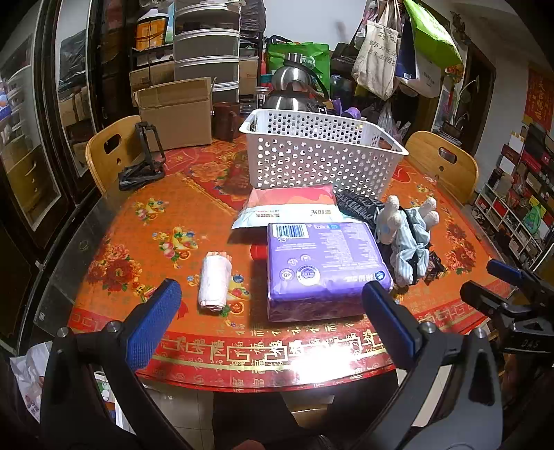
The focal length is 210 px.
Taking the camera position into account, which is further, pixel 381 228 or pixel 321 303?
pixel 381 228

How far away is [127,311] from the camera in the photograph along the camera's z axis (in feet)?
0.670

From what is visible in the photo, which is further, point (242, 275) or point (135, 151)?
point (135, 151)

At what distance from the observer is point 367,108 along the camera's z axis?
1.017 m

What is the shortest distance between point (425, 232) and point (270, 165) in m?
0.264

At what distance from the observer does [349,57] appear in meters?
1.112

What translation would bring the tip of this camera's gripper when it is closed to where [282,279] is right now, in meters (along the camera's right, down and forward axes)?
(0.009, 0.018, 0.048)

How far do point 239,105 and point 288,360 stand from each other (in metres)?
0.637

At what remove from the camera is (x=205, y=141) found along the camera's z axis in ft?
1.890

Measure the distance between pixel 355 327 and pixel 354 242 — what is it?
0.341 feet

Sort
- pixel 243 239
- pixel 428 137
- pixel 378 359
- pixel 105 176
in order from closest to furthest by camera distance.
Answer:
pixel 378 359 < pixel 243 239 < pixel 105 176 < pixel 428 137

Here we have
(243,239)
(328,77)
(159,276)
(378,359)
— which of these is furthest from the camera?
(328,77)

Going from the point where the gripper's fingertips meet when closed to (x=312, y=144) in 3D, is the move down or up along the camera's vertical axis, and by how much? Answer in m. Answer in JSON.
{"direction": "up", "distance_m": 0.151}

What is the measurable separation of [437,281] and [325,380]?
0.790 feet

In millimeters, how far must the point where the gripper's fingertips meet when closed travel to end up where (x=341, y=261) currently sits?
91

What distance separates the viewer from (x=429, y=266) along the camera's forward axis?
0.259 meters

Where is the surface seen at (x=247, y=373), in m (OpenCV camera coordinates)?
(-0.024, 0.157, 0.172)

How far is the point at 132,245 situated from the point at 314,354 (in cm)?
30.1

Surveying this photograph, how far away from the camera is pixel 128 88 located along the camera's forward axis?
0.831 metres

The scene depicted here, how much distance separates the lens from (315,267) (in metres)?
0.187

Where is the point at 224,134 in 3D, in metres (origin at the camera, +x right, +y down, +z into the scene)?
(-0.143, -0.259, 0.611)

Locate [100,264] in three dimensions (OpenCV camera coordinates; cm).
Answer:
(-26.9, 7.3, 24.8)

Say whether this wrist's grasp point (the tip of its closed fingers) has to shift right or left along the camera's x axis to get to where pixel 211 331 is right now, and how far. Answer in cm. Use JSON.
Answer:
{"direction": "left", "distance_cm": 6.7}

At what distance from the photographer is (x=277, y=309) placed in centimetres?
18.2

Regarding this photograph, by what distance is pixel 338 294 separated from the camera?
17.5 cm

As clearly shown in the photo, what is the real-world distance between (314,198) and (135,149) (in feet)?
2.194
